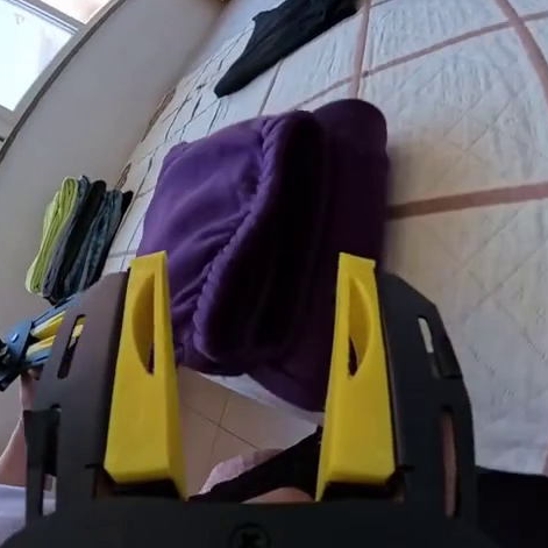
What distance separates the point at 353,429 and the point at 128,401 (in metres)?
0.05

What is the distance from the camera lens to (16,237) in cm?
87.3

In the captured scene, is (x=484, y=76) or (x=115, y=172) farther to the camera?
(x=115, y=172)

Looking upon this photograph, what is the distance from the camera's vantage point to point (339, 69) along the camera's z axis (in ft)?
1.06

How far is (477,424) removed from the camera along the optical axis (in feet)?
0.48

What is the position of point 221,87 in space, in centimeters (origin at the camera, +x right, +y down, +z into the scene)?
(-9.0, -33.8, 53.7)

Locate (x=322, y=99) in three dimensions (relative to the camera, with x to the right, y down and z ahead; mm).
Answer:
(53, -183, 317)

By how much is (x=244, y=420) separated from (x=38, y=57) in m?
1.69

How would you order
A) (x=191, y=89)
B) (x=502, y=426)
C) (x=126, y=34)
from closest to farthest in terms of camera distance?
(x=502, y=426)
(x=191, y=89)
(x=126, y=34)

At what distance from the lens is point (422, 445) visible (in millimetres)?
61

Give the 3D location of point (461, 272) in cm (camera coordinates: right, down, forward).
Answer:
(9.9, -0.2, 15.8)

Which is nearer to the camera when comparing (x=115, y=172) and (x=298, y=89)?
(x=298, y=89)

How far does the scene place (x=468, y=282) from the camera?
154 millimetres

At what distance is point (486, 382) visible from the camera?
0.452ft

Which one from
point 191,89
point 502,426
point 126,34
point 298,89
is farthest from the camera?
point 126,34

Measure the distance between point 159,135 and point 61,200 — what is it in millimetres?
347

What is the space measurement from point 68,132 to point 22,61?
520 millimetres

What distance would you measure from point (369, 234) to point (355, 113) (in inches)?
3.12

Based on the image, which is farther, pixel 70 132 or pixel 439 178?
pixel 70 132

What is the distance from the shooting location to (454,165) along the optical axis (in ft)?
0.59

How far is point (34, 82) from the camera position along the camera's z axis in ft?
3.19

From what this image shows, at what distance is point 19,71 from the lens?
3.172 ft

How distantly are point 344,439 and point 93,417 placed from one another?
0.06m
